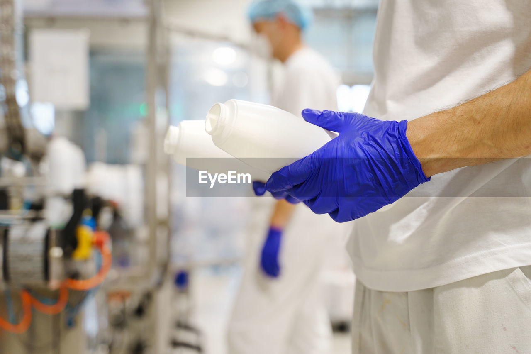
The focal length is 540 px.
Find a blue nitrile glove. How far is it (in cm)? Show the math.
Position in the image: (351, 167)
Edge pixels: (255, 191), (411, 152)
Size in the image = √((411 - 255)² + (191 - 152)²) = 161 px
Actual size ≈ 20.8 cm
Distance = focal length × actual size / size in the image = 540 × 20.8 / 161 = 69.8 cm
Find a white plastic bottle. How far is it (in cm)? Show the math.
Position in the image: (262, 133)
Edge pixels: (205, 123), (329, 141)
Size in the image = √((329 - 205)² + (141 - 123)²) = 125 px
Actual size ≈ 16.3 cm
Distance = focal length × actual size / size in the image = 540 × 16.3 / 125 = 70.4 cm
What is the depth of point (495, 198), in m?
0.71
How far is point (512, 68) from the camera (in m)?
0.71
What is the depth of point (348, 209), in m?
0.70
